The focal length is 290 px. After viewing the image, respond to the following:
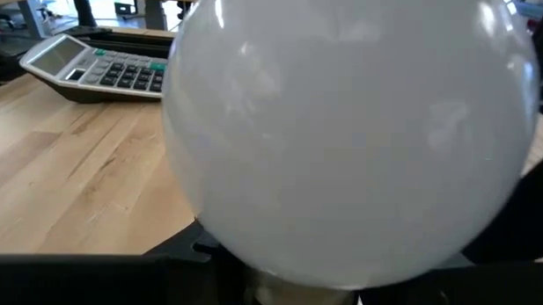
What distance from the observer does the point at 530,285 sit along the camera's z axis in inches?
1.38

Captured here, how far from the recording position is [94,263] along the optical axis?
35 mm

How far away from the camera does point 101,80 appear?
0.773 feet

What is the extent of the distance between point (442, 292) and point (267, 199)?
34mm

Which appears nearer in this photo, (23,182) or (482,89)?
(482,89)

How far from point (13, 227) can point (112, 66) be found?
161 millimetres

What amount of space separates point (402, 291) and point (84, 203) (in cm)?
17.0

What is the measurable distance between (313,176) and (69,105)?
0.791ft

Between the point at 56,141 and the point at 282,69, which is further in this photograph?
the point at 56,141

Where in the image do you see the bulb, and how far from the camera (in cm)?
(347,124), 4.6 cm

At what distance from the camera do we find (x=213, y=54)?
51 millimetres

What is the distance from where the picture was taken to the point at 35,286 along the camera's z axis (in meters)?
0.035

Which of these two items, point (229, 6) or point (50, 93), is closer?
point (229, 6)

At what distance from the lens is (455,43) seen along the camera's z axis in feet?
0.146

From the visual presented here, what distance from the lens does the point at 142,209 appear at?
16.4 cm

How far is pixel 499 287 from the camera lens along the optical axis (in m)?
0.038

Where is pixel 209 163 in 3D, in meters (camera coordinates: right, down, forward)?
(-0.012, 0.002, 0.054)

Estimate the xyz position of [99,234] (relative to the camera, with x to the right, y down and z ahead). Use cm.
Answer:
(-9.1, 4.3, 14.9)
